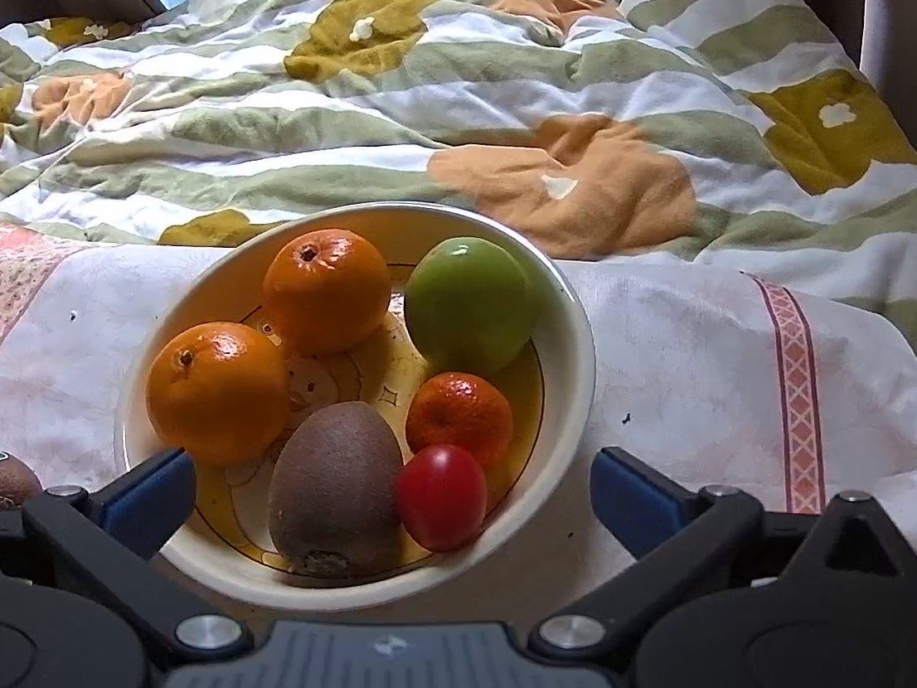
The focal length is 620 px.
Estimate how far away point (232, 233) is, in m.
0.688
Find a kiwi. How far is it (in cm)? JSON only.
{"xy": [335, 524], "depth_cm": 19.3}
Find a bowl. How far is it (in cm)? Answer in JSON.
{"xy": [224, 547], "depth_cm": 22.3}
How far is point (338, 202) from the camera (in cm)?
67.1
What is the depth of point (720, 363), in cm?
24.1
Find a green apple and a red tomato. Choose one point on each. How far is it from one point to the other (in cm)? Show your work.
Green apple: at (473, 307), depth ≈ 23.5 cm
Red tomato: at (441, 486), depth ≈ 18.8 cm
Gap in the image plane ≈ 5.8 cm
Depth gap = 23.5 - 18.8 = 4.7 cm
Straight-line distance = √(gap in the image plane² + depth gap²) = √(5.8² + 4.7²) = 7.5 cm
